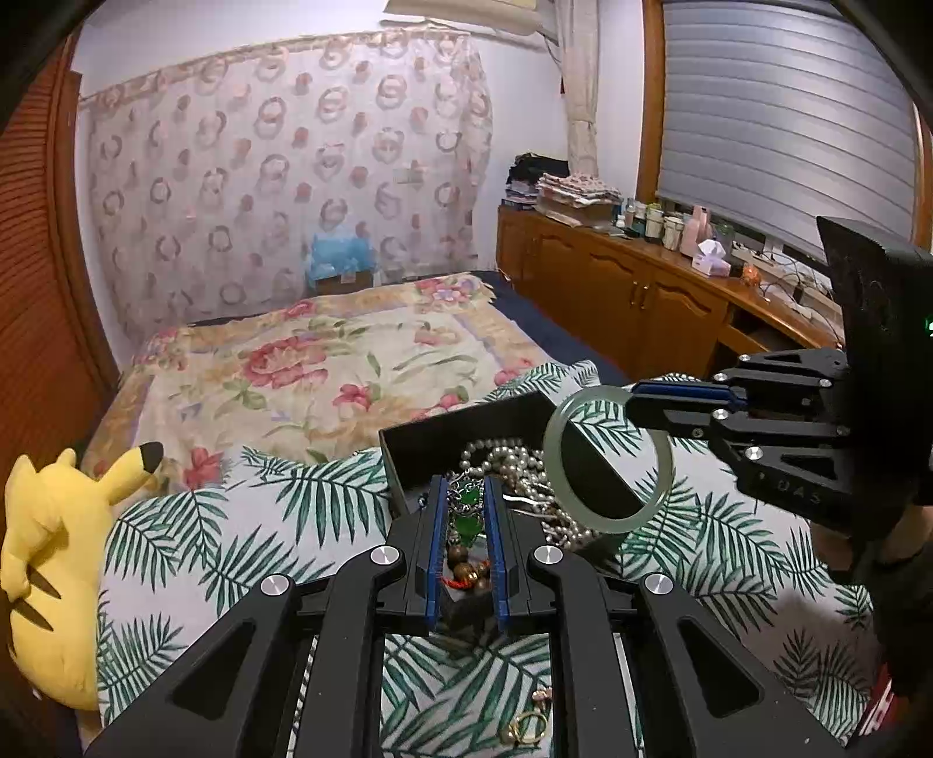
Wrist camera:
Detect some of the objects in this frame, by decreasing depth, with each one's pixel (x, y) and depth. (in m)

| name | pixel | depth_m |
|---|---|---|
| blue plastic bag | [329, 258] | 1.710 |
| folded clothes stack | [574, 199] | 1.440 |
| pink bottle | [696, 228] | 1.138 |
| white tissue box | [709, 266] | 1.031 |
| floral bedspread | [315, 380] | 0.854 |
| pearl necklace | [521, 470] | 0.255 |
| black box | [414, 452] | 0.251 |

